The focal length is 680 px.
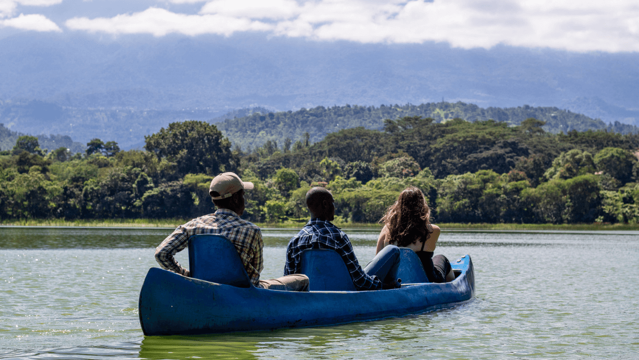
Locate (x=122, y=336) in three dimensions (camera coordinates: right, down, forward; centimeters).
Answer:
(-230, 183, 793)

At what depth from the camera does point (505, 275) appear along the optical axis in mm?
17984

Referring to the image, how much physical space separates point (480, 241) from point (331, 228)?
3223cm

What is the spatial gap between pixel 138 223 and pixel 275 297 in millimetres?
63349

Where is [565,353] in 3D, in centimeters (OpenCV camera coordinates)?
(273, 193, 755)

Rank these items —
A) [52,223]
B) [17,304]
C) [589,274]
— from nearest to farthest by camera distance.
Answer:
[17,304] → [589,274] → [52,223]

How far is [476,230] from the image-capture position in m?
62.8

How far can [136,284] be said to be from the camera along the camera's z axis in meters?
14.3

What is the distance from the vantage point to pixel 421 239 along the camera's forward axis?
32.0ft

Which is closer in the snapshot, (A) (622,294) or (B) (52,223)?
(A) (622,294)

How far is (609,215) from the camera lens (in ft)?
215

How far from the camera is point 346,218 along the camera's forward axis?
7519 cm

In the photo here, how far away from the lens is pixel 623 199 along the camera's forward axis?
66.6 meters

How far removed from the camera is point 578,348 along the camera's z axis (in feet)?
25.8

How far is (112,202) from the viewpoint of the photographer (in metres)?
68.5

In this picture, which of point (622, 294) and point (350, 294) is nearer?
point (350, 294)

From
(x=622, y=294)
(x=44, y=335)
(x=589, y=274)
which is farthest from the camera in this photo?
(x=589, y=274)

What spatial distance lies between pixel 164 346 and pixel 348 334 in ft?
7.43

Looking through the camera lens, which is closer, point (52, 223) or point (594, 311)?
point (594, 311)

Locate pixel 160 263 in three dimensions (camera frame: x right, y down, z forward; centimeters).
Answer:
(-164, 86, 701)

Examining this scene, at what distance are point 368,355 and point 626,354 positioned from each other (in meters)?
2.98

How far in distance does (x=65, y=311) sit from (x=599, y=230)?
59.8m

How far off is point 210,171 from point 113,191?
11.2m
